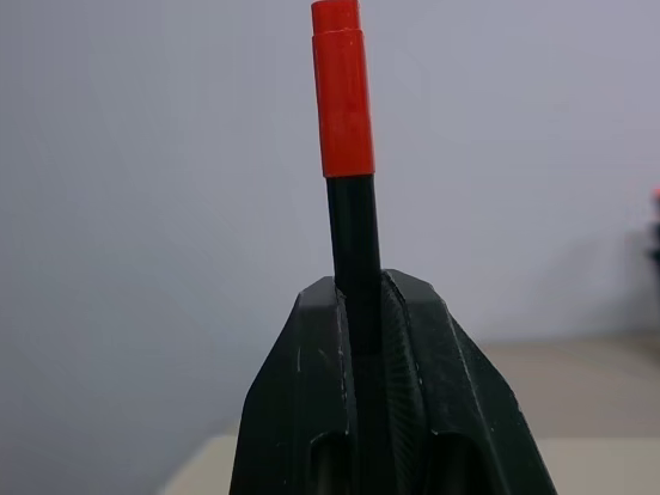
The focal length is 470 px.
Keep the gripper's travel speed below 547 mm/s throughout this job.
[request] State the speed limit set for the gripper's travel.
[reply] The gripper's travel speed must stay below 547 mm/s.
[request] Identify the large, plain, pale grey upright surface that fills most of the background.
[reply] It looks like a wall.
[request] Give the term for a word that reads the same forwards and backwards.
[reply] A palindrome
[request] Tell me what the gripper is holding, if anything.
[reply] A red and black marker-like stick
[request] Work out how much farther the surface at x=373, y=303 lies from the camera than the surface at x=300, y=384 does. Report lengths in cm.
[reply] approx. 3 cm
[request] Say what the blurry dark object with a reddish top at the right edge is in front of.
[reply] The blurry dark object is in front of the pale grey background.
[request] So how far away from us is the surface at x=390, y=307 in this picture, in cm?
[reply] approx. 8 cm
